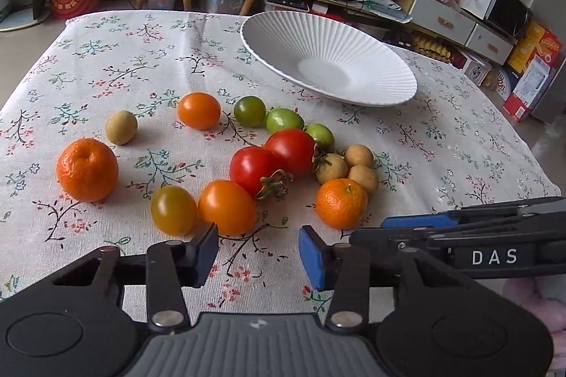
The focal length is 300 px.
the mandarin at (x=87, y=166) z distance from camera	16 centimeters
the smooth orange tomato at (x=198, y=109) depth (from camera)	24 centimeters
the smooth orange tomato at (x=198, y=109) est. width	4 centimeters
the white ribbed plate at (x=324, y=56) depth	37 centimeters
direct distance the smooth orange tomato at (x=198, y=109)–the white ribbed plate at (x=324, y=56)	21 centimeters
